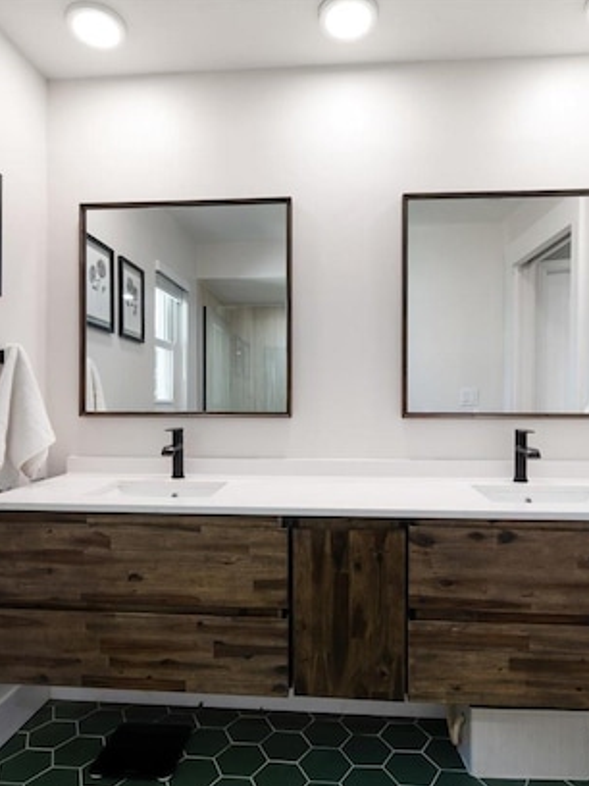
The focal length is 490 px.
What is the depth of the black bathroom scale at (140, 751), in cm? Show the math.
Edges: (88, 773), (192, 728)
Real size ≈ 36.1 cm
Apparent size = √((192 - 88)² + (773 - 728)²) = 113 px
Depth = focal length · real size / apparent size = 490 · 36.1 / 113 = 156.5 cm
